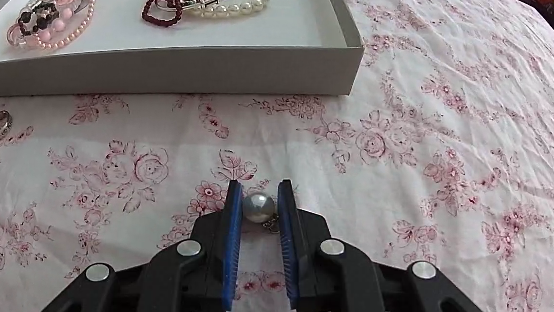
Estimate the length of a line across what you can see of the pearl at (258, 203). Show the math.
True size ≈ 1.3 cm
Endpoints: (258, 192), (258, 223)
Size in pixels = 223 - 192 = 31 px
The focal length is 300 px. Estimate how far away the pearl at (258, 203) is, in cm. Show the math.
Depth = focal length · true size / size in pixels = 300 · 1.3 / 31 = 12.6 cm
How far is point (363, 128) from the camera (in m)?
0.155
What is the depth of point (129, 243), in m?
0.111
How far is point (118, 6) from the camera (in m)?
0.228
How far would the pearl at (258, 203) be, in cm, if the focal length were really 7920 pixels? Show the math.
Depth = focal length · true size / size in pixels = 7920 · 1.3 / 31 = 332.1 cm
